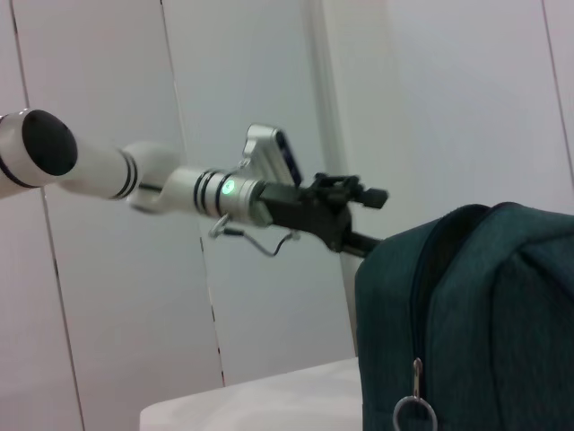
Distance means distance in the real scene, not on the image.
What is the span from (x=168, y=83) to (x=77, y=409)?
0.855 m

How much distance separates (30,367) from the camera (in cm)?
138.0

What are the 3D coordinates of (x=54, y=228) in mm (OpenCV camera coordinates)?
(-598, 28, 1372)

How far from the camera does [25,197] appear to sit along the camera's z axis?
136.9cm

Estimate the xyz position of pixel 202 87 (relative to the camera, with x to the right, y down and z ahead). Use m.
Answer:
(-0.230, -0.329, 1.381)

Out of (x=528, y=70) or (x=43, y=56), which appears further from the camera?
(x=43, y=56)

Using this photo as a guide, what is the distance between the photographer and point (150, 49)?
4.511ft

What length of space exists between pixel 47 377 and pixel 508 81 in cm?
125.6

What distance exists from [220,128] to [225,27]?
25.2 centimetres

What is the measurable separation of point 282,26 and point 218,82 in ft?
0.694

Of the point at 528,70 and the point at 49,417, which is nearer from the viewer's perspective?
the point at 528,70

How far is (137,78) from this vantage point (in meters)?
1.378

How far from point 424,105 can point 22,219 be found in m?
1.016

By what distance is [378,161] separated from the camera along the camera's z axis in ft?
3.826

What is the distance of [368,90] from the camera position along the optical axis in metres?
1.151

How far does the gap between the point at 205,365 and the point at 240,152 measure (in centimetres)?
55.4

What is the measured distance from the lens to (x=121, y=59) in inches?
54.07

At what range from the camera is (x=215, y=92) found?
1.382 metres

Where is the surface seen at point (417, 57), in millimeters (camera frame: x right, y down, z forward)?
(216, -278, 948)

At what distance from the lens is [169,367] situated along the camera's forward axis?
1.391 meters
